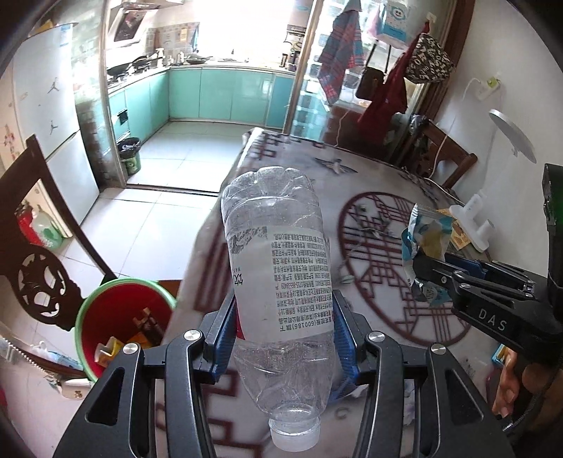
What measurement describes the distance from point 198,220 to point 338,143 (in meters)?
0.99

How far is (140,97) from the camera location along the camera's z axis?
4.793ft

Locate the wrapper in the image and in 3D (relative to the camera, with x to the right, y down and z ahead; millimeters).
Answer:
(423, 242), at (127, 4, 165)

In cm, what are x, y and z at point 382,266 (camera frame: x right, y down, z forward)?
(19.3, 5.6, 38.3)

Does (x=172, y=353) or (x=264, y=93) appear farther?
(x=264, y=93)

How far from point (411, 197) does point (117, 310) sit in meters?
0.85

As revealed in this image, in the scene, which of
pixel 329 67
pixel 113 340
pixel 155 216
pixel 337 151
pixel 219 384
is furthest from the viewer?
pixel 155 216

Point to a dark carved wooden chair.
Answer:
(38, 274)

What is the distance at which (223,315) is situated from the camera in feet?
0.30

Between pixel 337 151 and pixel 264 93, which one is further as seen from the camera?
pixel 264 93

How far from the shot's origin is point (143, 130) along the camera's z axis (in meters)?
1.76

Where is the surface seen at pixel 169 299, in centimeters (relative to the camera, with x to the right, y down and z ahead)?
(-19.8, 10.9, 33.6)

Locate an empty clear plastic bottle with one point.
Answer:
(278, 267)

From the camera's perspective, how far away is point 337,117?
1039mm

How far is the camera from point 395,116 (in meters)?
0.97

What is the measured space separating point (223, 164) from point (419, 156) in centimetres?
151.4

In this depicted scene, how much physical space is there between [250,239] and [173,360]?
64 mm

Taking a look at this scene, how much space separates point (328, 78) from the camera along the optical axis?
80.9cm

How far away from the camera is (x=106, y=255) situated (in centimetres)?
101.8

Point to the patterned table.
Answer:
[380, 190]

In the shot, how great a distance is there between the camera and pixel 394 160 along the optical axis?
1.10 m
